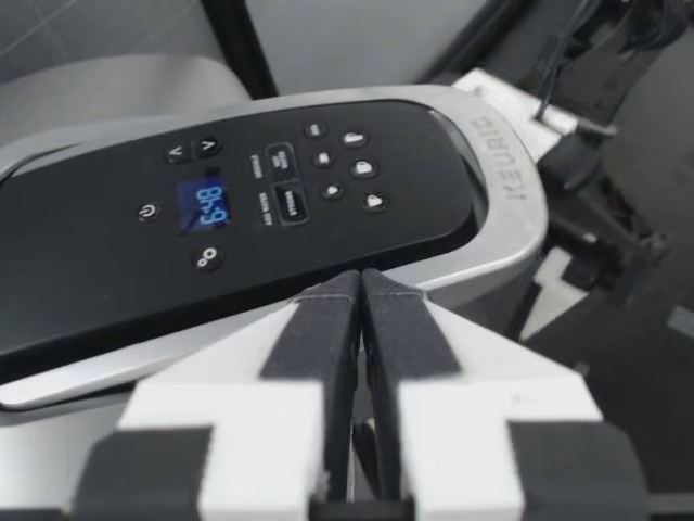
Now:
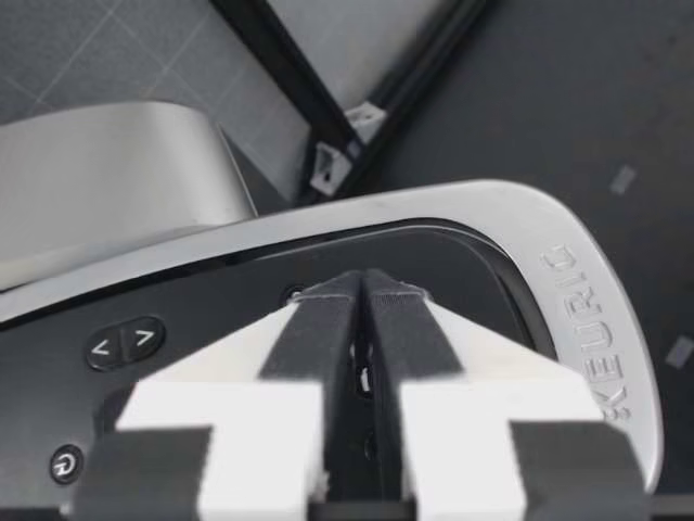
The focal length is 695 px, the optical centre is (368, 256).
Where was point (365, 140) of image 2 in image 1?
hidden
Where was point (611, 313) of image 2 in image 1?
[514, 149]
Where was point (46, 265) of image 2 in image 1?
[128, 125]
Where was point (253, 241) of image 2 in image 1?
[283, 106]
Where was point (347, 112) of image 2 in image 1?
hidden
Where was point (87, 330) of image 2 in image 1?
[163, 148]
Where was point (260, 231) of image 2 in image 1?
[288, 102]
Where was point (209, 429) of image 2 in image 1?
on the gripper
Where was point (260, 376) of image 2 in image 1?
on the gripper
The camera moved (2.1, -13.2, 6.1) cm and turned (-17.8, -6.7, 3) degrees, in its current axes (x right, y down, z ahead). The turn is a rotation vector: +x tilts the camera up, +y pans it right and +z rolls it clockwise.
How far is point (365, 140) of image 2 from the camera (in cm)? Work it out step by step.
Match in image 1: hidden, so can't triangulate
Estimated depth ~ 48.1 cm
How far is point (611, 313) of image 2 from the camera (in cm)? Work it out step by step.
Match in image 1: (514, 149)
Lens distortion: small
Corrected for the turn = (514, 149) rotated by (17.8, 6.7, -3) degrees = (610, -111)
Shift in y = -111 - 313 = -424 px
Pixels from centre = -111 - 256 = -367 px
Depth = (focal length * move down - pixels from centre * move ahead) / shift = (695 * (-13.2) - (-367) * 6.1) / (-424) = (-9174 - (-2238.7)) / (-424) = -6935.3 / (-424) = 16.4 cm
